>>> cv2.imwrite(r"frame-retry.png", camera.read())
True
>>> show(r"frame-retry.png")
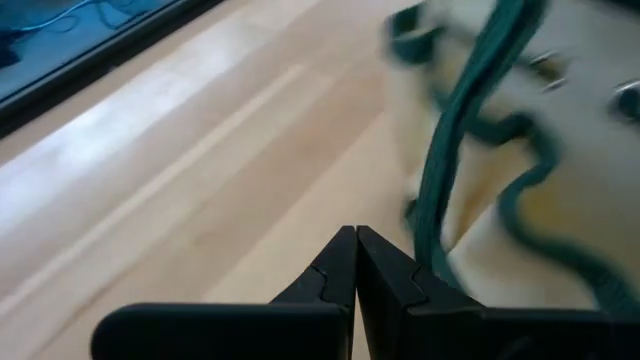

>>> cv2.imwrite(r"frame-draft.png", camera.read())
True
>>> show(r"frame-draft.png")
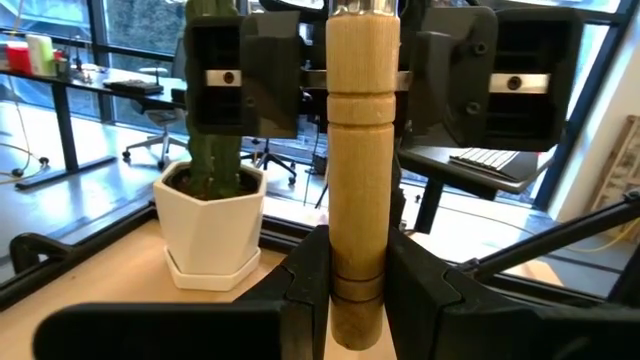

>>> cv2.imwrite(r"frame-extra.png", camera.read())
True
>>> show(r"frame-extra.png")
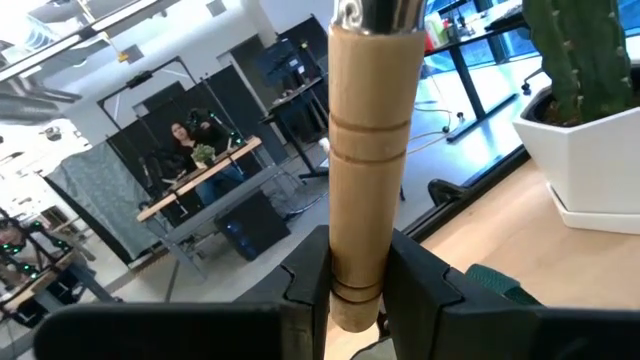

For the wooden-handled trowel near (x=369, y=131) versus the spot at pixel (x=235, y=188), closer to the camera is the wooden-handled trowel near (x=369, y=131).
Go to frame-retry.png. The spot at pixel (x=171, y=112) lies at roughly 25.8cm from the camera.
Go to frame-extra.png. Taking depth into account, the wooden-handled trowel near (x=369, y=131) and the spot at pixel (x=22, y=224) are 444.9cm apart.
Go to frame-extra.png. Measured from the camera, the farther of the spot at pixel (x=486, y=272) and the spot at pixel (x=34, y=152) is the spot at pixel (x=34, y=152).
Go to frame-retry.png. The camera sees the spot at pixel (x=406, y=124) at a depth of 22.2cm.
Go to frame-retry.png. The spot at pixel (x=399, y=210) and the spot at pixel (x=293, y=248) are 6.4cm apart.
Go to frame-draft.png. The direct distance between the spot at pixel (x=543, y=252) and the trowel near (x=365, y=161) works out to 45.0cm.
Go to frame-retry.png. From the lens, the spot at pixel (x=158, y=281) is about 17.9cm away.
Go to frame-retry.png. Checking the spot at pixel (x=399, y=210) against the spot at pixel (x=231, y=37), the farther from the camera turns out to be the spot at pixel (x=231, y=37).
